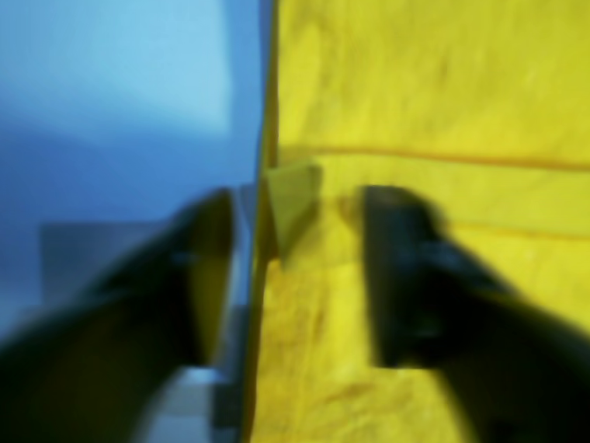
Estimate the camera's range to the surface at [185, 102]. Answer in cm.
14.5 cm from the camera.
What's the distance from my viewpoint to the surface at [163, 205]? Answer in cm.
15.3 cm from the camera.
depth from camera for the surface at [18, 185]
Answer in cm.
Depth: 15.3 cm.
Estimate depth: the surface at [253, 214]. Answer in cm.
It's roughly 14.9 cm from the lens.
Tell me the distance from the camera to the surface at [530, 148]. Answer in cm.
15.0 cm.
Depth of the surface at [255, 374] from the viewer? Answer in cm.
16.0 cm, roughly.
What's the depth of the surface at [342, 370] in this frame? Answer in cm.
It's about 15.5 cm away.
